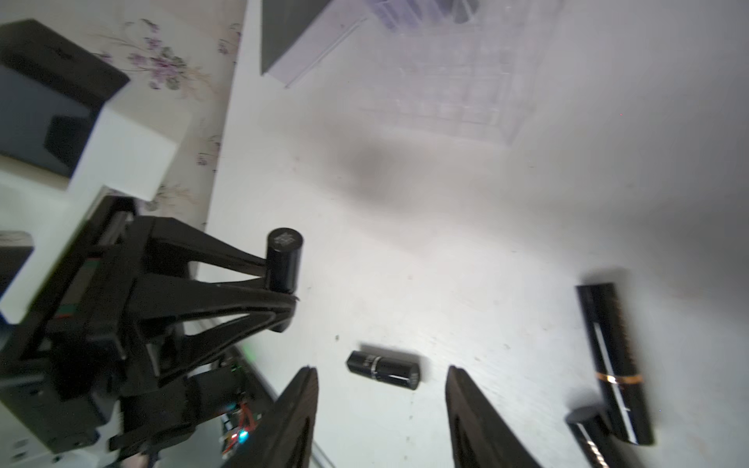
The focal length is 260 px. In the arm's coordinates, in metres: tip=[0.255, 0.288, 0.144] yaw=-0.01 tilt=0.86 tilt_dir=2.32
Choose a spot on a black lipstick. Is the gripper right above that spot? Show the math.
Black lipstick: at (284, 253)
Where the gripper would land: (491, 320)
Offset right in the image ≈ -0.068 m
Offset up in the image ≈ 0.045 m
Image right, in the arm's axes = (cos(yaw), sin(yaw)) = (cos(-0.01), sin(-0.01)) = (1.000, -0.010)
Image up, in the arm's axes = (-sin(yaw), cos(yaw)) = (0.010, 1.000)
Move = offset right × image right + offset up × image up = -0.068 × (1.000, -0.010) + 0.045 × (0.010, 1.000) = (-0.068, 0.046) m
New position = tip + move = (0.255, 0.288) + (-0.068, 0.046) = (0.187, 0.334) m
Length of the move = √((-0.068)² + 0.046²) = 0.082 m
Lined up (within 0.02 m)? 0.082 ≥ 0.02, so no
